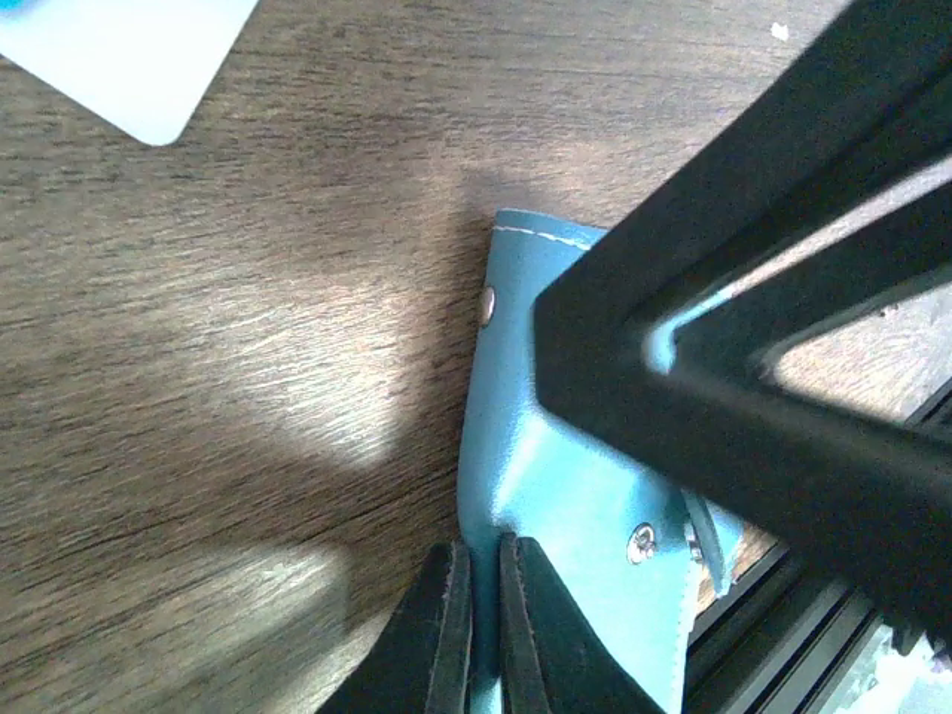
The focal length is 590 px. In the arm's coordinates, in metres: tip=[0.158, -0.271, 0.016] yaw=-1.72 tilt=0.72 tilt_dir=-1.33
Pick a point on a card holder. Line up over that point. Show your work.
Card holder: pixel (573, 476)
Spot straight below the gripper: (485, 574)
Error right in the image ≈ 0.016 m
Error up in the image ≈ 0.015 m
Image right, in the arm's axes = (cos(yaw), sin(yaw)) = (cos(-1.72), sin(-1.72)) = (-0.149, -0.989)
Image up, in the arm's axes = (-sin(yaw), cos(yaw)) = (0.989, -0.149)
Move = error right × image right + error up × image up = 0.016 × (-0.149, -0.989) + 0.015 × (0.989, -0.149) = (0.012, -0.018) m
Target = tip + move = (0.158, -0.271) + (0.012, -0.018) = (0.170, -0.289) m
Length of the move = √(0.012² + (-0.018)²) = 0.022 m
Already lined up (within 0.02 m)? 0.022 ≥ 0.02, so no
